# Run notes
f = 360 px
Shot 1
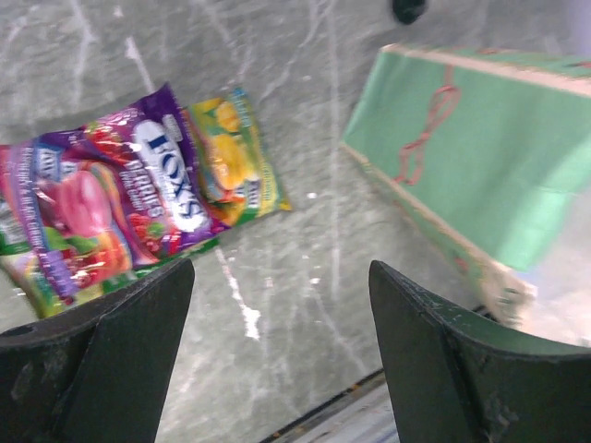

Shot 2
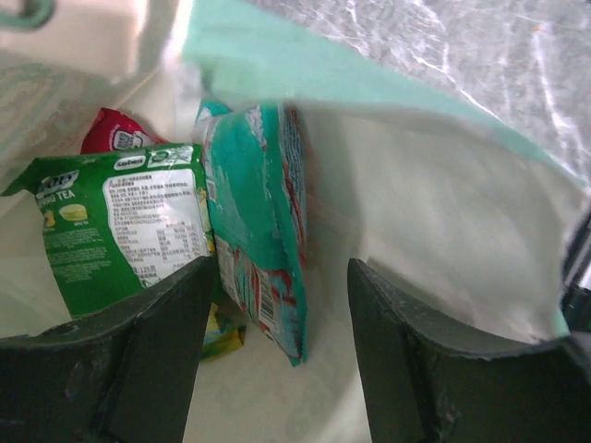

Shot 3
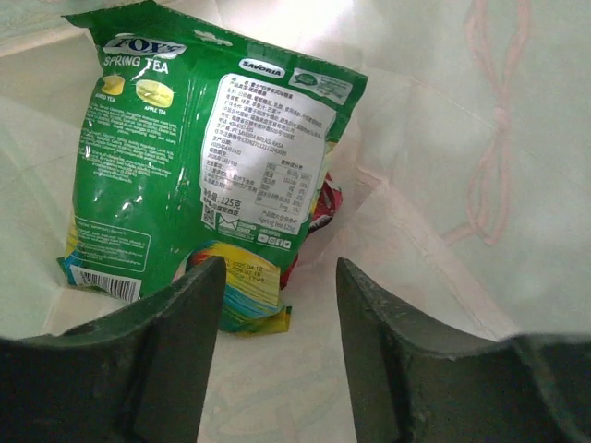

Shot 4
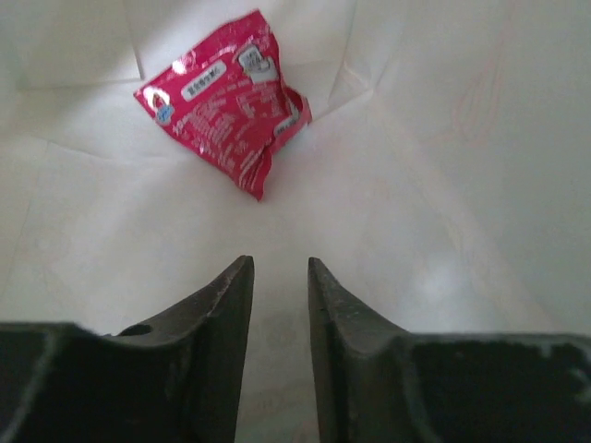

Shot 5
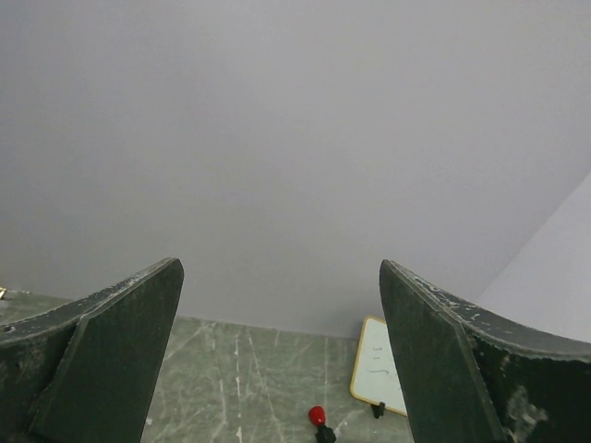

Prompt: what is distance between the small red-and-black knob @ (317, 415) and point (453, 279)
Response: Best guess: 518mm.

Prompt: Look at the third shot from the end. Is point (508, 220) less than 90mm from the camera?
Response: No

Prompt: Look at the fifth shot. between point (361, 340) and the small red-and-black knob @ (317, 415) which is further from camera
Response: It would be point (361, 340).

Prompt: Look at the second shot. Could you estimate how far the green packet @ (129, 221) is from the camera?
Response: Estimated at 211mm.

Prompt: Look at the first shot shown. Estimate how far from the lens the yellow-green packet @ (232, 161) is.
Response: I'd estimate 338mm.

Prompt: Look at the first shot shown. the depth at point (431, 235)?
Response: The camera is 302mm from point (431, 235).

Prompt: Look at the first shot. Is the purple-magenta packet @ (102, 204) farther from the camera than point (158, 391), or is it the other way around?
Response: The purple-magenta packet @ (102, 204) lies farther out.

